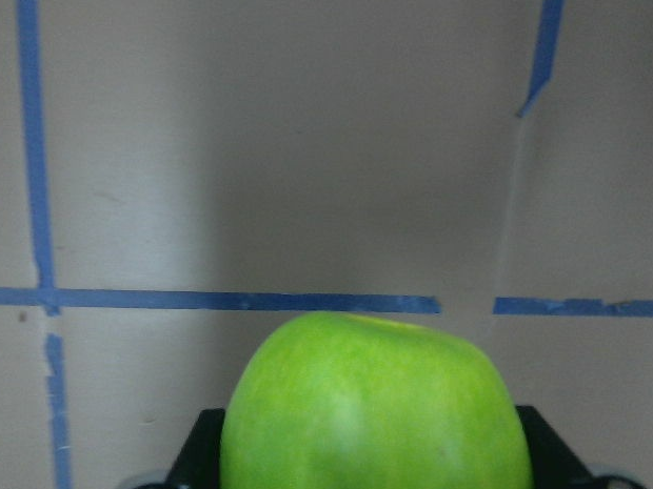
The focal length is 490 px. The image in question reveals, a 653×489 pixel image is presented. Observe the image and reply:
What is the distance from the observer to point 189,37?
230 millimetres

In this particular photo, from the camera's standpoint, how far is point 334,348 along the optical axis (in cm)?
18.8

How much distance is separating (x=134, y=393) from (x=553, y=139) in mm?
261

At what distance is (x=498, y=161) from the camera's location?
245mm

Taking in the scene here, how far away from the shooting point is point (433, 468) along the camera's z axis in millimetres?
158

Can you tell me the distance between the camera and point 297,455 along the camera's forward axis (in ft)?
0.516

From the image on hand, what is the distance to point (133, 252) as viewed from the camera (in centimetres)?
25.4

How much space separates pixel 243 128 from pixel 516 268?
6.24 inches

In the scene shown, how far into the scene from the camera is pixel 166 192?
24.7cm

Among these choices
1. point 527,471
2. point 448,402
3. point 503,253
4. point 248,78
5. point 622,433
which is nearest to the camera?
point 527,471

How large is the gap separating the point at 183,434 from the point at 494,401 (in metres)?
0.180

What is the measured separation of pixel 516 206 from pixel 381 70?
9.7cm

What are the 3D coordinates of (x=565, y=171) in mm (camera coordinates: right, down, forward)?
(120, -37, 247)

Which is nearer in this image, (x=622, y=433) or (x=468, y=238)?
(x=468, y=238)

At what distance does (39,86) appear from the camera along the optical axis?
0.767 ft

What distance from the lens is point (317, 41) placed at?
0.758 feet

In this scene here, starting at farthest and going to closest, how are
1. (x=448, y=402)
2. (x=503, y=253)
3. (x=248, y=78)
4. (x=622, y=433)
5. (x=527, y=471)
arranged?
(x=622, y=433)
(x=503, y=253)
(x=248, y=78)
(x=448, y=402)
(x=527, y=471)

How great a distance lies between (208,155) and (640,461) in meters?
0.306

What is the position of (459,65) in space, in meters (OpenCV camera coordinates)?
(0.064, -0.086, 0.234)

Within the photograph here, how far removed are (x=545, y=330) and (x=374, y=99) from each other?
0.510ft

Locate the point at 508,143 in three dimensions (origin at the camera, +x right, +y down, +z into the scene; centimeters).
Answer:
(9.0, -5.0, 24.3)

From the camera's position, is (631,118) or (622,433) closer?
(631,118)

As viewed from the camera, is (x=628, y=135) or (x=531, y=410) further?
(x=628, y=135)
